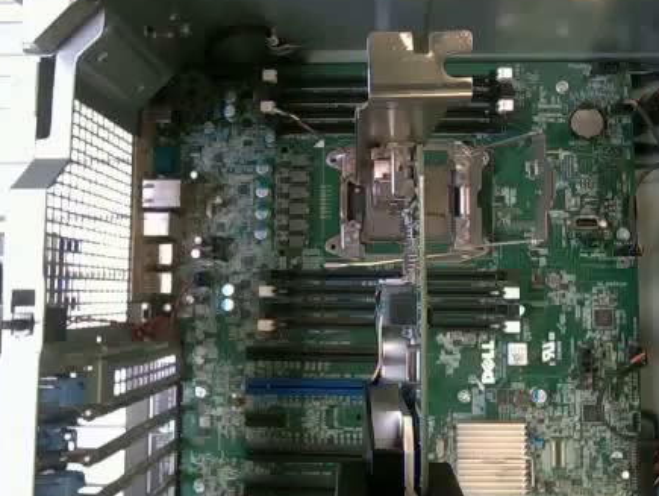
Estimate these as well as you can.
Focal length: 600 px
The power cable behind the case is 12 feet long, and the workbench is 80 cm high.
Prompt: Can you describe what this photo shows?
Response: The photo looks into an open computer case with a large circuit board inside. A card with a shiny metal bracket is seen edge-on in front of the board, partly covering the processor socket. Rows of slots run across the board, and the perforated metal of the case is on the left.

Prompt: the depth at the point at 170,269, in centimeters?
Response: The distance from the camera to the point at 170,269 is 37.4 cm.

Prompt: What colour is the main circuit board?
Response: Green

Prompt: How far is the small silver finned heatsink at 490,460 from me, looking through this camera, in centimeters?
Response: The depth of the small silver finned heatsink at 490,460 is 35.3 cm.

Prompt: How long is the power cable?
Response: 12 feet

